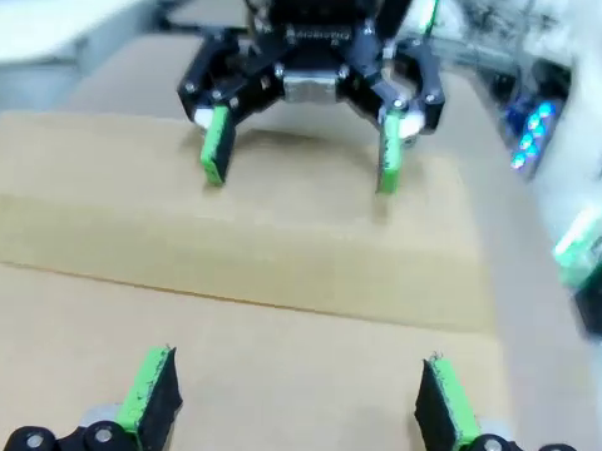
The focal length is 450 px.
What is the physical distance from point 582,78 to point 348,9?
1.345 ft

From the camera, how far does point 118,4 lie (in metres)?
0.993

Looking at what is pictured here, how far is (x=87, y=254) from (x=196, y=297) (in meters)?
0.063

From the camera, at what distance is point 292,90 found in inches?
11.03

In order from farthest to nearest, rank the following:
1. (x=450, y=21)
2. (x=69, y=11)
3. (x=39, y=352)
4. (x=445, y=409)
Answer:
(x=450, y=21) → (x=69, y=11) → (x=39, y=352) → (x=445, y=409)

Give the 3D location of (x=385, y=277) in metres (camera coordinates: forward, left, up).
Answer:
(0.207, -0.039, -0.024)

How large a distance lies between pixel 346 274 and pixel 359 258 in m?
0.013

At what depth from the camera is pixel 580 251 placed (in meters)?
0.588

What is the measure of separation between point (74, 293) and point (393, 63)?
24.0cm

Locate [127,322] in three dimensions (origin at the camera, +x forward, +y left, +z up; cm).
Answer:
(17.7, 7.3, -4.0)

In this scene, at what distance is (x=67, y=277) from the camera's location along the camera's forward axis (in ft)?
0.632

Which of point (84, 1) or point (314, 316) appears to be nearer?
point (314, 316)

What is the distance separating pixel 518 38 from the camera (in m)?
1.550

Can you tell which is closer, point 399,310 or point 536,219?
point 399,310

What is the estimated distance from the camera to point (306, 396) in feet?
0.520

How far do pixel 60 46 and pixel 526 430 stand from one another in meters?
0.954

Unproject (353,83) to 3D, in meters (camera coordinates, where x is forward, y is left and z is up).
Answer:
(0.274, -0.033, 0.089)

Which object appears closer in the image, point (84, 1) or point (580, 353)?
point (580, 353)

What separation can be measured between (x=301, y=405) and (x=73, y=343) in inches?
3.80

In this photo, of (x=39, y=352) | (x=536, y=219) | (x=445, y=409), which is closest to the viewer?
(x=445, y=409)

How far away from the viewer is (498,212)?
447mm

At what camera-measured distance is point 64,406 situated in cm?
14.3

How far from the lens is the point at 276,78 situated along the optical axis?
0.281 metres
